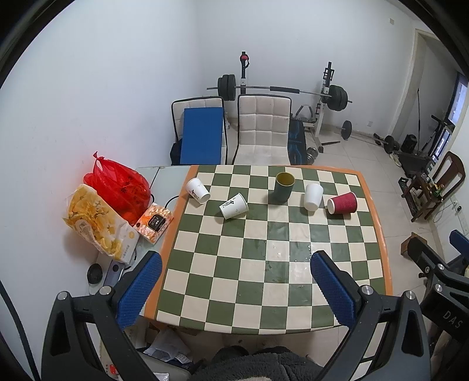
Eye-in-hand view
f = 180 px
Tip to tip, the dark green cup @ <284, 180> measures about 11.6 centimeters.
Measured from the camera, the plain white cup @ <194, 187> is 67.3 centimeters away.
Side to side, the width of the dark green cup @ <284, 180> is about 6.6 centimeters.
The snack bag @ <90, 216> appears at a camera distance of 41.5 centimeters.
